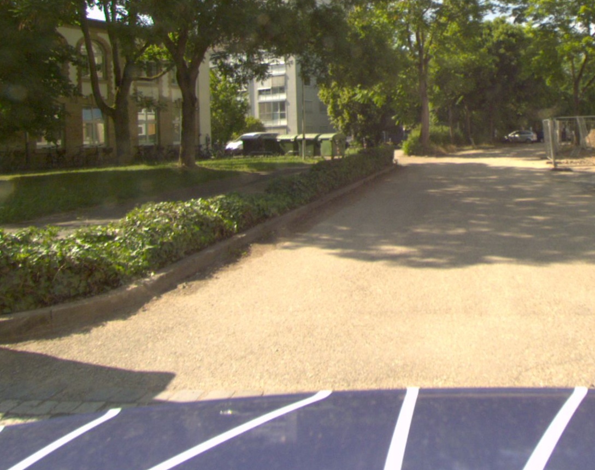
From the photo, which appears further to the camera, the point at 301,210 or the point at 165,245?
the point at 301,210

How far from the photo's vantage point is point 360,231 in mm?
7929

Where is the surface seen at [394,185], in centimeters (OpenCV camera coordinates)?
(288, -139, 1440)

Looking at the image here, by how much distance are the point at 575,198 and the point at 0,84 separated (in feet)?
49.3

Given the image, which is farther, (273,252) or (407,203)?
(407,203)

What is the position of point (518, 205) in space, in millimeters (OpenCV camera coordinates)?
(4545, -511, 9612)

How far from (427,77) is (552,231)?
2275 cm

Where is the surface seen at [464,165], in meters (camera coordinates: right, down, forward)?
(7.29, -2.86, 20.66)

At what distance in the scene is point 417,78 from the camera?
27652mm

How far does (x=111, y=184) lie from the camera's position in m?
15.6

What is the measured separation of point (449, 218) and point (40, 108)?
460 inches

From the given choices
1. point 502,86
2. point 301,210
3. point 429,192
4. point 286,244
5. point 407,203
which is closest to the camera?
point 286,244

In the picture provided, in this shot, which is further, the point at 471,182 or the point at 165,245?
the point at 471,182

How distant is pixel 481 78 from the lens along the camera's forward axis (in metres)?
31.0

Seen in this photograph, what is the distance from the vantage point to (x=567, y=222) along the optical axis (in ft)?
24.7

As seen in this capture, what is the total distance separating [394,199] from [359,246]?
4.80m

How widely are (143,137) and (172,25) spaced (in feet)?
76.4

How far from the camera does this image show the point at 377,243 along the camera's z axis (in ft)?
23.3

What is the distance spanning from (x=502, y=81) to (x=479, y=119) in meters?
10.7

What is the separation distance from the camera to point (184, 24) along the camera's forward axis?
31.7ft

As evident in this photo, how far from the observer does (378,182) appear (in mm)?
15047

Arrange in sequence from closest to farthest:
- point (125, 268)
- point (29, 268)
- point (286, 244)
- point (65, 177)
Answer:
point (29, 268)
point (125, 268)
point (286, 244)
point (65, 177)

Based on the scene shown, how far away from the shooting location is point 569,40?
24.8m
